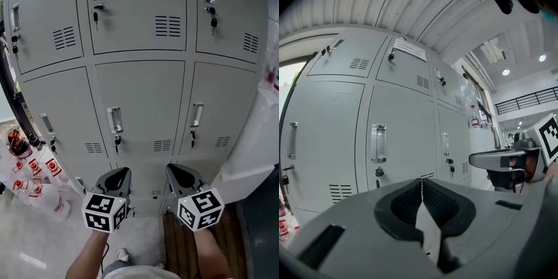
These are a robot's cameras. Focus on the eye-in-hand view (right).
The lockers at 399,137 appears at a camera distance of 26.8 cm.
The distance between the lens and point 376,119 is 23.6 cm.
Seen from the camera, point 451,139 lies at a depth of 40.7 cm.
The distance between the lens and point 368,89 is 22.7 cm.
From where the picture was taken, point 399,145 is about 26.6 cm away.
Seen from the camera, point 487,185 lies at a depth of 51.0 cm.
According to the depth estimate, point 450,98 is 45.2 cm from the camera.
